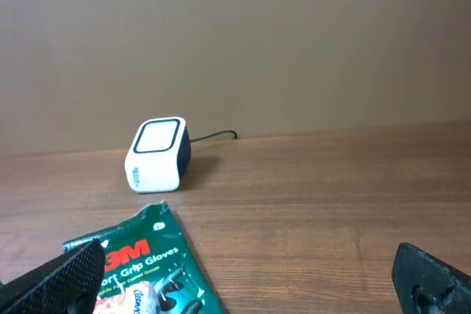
- the mint-green pouch near [150, 257] left-right relation to gripper: Left
- the mint-green pouch near [150, 257] offset from the jaw tips along pointing direction: 18 centimeters
- Image up/down needed from the gripper axis for the mint-green pouch near [150, 257]: Down
